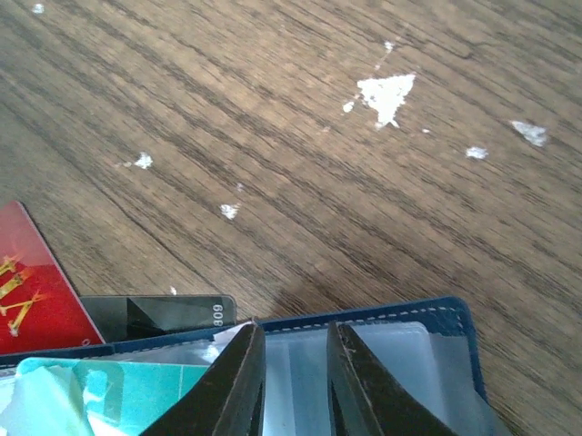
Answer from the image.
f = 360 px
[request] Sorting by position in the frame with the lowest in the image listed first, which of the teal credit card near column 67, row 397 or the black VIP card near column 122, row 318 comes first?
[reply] the teal credit card
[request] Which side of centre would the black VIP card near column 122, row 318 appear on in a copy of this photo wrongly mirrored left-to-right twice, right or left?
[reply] left
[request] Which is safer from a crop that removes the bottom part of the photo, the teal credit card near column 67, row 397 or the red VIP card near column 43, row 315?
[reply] the red VIP card
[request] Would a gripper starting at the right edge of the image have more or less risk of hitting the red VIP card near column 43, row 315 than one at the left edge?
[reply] less
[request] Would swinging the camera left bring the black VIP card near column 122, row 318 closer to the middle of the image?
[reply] yes
